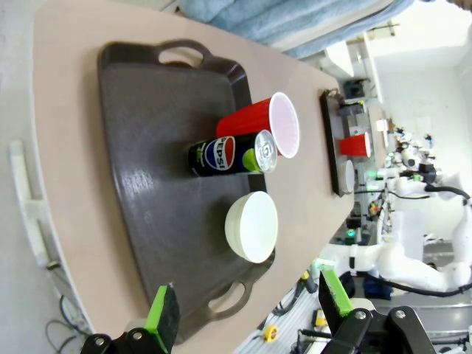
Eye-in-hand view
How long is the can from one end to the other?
11.9 centimeters

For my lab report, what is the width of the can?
4.5 centimeters

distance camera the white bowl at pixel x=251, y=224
39.8 centimeters

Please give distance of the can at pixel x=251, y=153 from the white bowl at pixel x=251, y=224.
14.0 centimeters

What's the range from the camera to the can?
29.6 centimeters

